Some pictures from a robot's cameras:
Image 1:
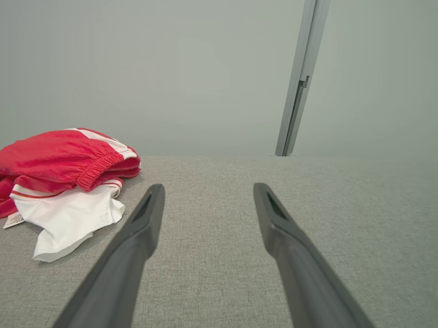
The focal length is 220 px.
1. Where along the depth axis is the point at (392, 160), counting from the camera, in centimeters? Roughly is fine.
51
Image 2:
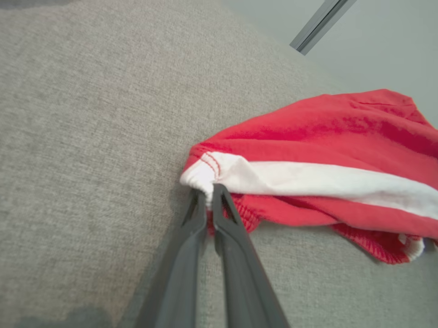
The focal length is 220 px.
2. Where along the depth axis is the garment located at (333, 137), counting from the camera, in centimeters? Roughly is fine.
17
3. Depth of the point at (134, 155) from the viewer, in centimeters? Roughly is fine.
11
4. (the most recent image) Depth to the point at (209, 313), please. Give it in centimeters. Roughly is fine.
10
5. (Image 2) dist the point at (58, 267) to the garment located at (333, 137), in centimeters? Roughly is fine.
19
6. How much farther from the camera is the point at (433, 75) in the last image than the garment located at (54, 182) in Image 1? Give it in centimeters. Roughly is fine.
43
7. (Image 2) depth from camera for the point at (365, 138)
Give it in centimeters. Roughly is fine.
19
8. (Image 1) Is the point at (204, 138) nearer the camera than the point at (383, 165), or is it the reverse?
point at (383, 165)
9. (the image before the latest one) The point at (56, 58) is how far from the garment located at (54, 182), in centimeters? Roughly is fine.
53
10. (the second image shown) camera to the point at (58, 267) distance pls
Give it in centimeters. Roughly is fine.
8
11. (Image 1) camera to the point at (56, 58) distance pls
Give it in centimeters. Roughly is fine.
61
